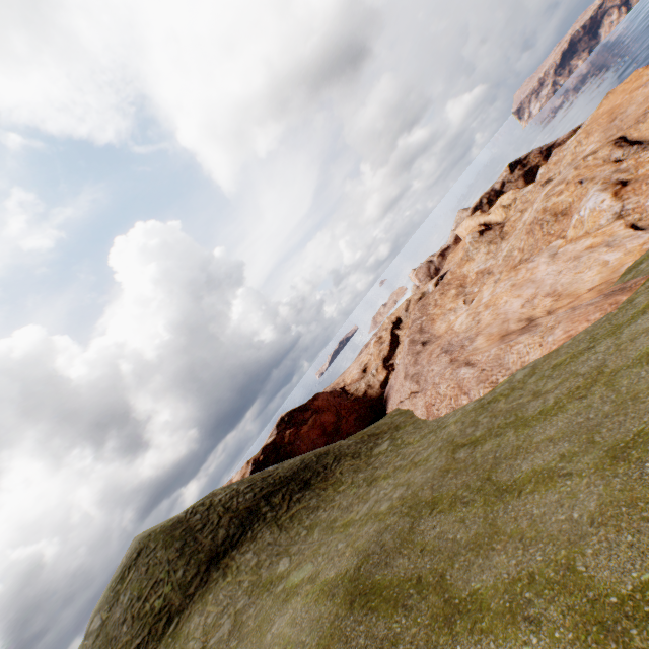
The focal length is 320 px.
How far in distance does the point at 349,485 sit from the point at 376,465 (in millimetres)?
1899

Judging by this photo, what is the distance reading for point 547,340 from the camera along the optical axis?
565 inches

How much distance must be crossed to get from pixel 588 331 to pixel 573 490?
8475mm

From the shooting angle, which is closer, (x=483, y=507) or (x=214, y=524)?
(x=483, y=507)

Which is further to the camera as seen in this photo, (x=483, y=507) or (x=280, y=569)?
(x=280, y=569)

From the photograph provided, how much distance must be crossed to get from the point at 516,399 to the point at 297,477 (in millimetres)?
15290

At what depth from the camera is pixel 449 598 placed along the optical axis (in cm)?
633

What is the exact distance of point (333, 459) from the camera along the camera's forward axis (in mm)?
22734

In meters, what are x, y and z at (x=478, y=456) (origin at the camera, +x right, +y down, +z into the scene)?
(5.07, 4.36, 10.70)

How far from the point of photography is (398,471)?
611 inches

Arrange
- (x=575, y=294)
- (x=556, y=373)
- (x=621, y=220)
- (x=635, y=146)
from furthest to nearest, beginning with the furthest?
1. (x=635, y=146)
2. (x=621, y=220)
3. (x=575, y=294)
4. (x=556, y=373)

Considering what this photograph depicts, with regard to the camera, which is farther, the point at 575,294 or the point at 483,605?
the point at 575,294

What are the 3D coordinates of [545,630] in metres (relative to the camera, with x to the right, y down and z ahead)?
(2.99, 4.15, 4.41)

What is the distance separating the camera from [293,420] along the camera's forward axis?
127ft

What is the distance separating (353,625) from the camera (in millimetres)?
7172

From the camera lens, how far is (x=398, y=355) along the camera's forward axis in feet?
167

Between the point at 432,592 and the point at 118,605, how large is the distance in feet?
68.0

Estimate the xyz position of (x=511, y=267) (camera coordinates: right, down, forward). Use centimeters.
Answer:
(1643, -503, 2850)

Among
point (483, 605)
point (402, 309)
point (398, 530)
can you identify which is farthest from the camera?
point (402, 309)

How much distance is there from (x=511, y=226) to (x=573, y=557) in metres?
41.3

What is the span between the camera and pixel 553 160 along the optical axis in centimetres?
4272

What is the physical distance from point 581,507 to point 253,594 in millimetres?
14207

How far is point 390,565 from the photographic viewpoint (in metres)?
8.50
